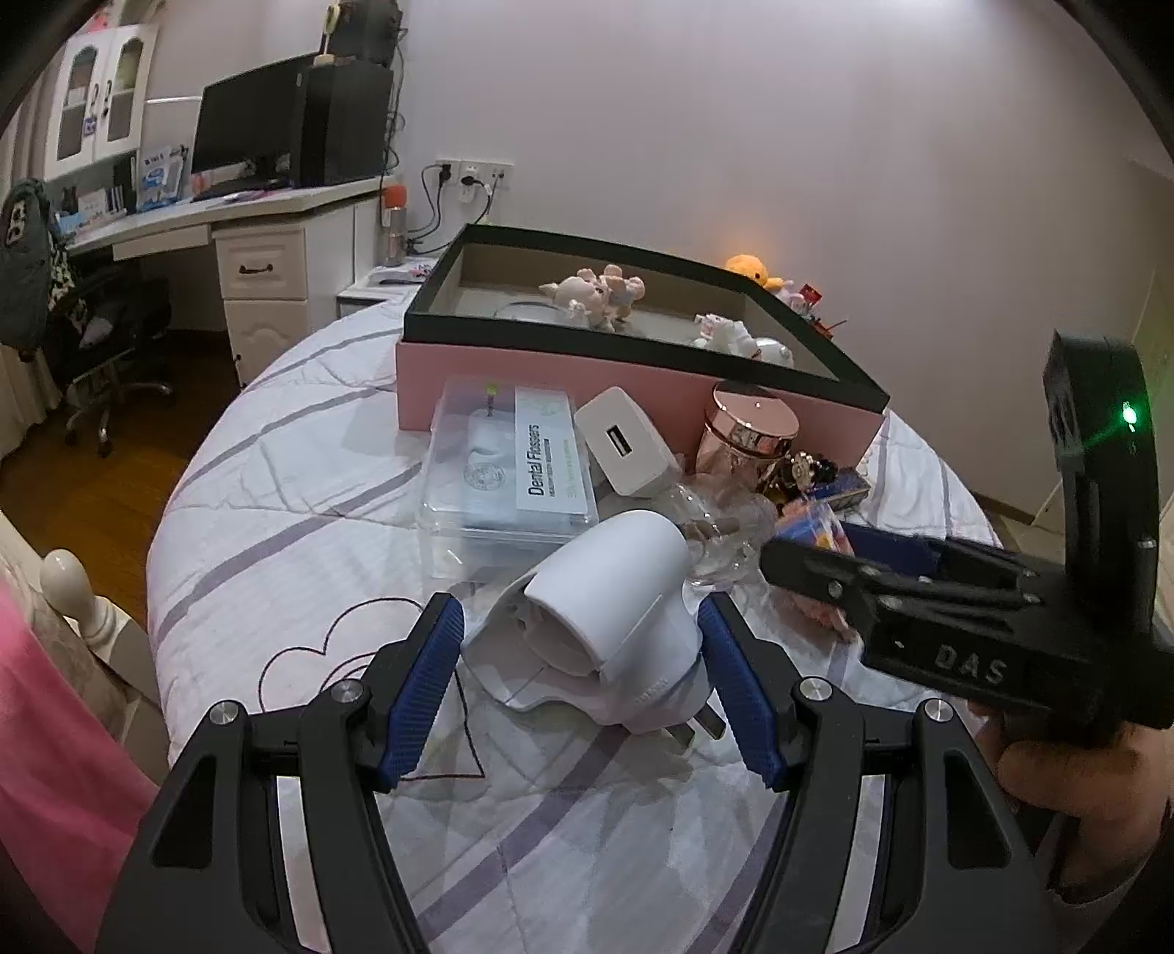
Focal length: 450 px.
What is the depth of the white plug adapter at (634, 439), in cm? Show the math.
True span ≈ 2.6 cm
Opposite edges: (598, 463), (654, 426)
Span in pixels = √((654 − 598)² + (463 − 426)²) = 67 px
Distance = focal length × true span ÷ span in pixels = 450 × 2.6 ÷ 67 = 17.5 cm
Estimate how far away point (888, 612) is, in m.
0.090
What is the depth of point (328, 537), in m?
0.148
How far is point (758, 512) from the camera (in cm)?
19.8
